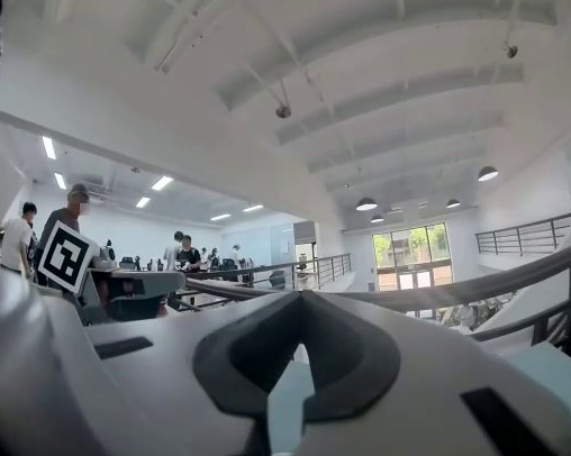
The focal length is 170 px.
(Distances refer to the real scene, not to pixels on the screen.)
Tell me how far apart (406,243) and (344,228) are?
102.27 inches

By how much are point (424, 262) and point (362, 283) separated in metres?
2.663

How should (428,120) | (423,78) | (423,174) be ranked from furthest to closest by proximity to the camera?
(423,174), (428,120), (423,78)

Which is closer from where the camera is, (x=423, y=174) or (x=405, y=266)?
(x=423, y=174)

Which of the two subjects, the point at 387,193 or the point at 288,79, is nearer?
the point at 288,79

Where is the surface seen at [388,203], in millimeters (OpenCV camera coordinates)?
(4037, -893, 5910)

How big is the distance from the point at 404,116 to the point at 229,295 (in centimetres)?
430.5

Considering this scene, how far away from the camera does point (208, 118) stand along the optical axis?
215.7 cm

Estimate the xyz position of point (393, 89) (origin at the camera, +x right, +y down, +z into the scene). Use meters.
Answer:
(1.914, -2.469, 2.077)

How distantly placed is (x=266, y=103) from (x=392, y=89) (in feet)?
7.676

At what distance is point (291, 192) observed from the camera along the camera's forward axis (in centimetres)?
402.6

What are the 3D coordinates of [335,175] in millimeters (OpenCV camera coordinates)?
(1599, -1672, 5108)

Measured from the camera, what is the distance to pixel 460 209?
14.136ft

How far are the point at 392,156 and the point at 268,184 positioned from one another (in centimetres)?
353.3

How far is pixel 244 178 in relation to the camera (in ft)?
9.170

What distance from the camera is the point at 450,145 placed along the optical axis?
9.756 ft

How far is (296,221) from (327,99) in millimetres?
3928

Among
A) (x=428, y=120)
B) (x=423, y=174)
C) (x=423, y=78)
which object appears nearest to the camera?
(x=423, y=78)

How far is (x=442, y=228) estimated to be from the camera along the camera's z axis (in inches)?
196.42

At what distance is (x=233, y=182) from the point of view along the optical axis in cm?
259.2

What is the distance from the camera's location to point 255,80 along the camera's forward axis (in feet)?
6.670

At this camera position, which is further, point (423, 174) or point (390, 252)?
point (390, 252)

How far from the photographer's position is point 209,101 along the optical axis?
2137 millimetres
